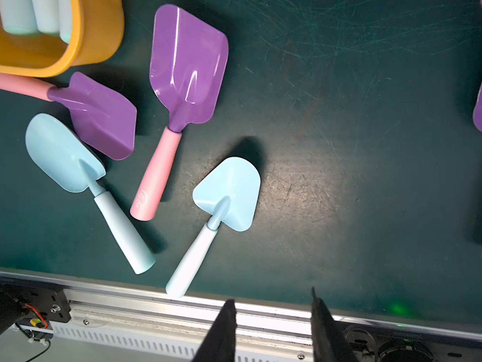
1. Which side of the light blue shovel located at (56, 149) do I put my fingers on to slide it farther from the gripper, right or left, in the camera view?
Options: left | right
right
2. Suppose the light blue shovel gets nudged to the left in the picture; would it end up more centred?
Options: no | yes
no
